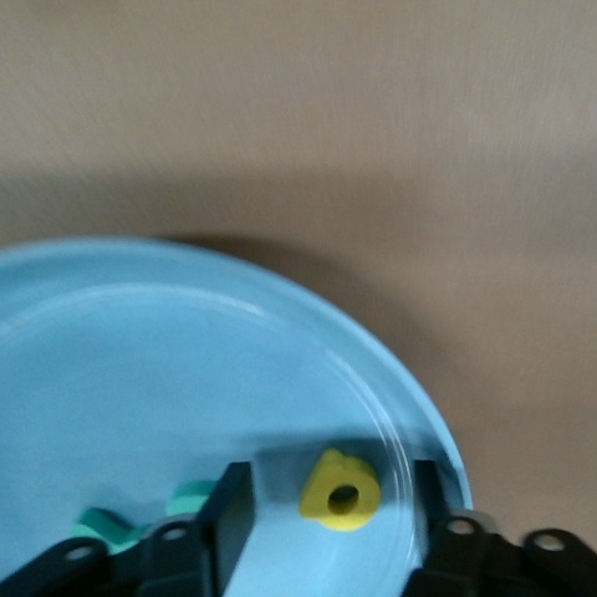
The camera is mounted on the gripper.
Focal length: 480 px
Relative to the jaws, the side-to-side position of the blue plate near (131, 367) is 6.2 centimetres left.
In the camera picture, the vertical way to aim at the blue plate near (131, 367) is up.
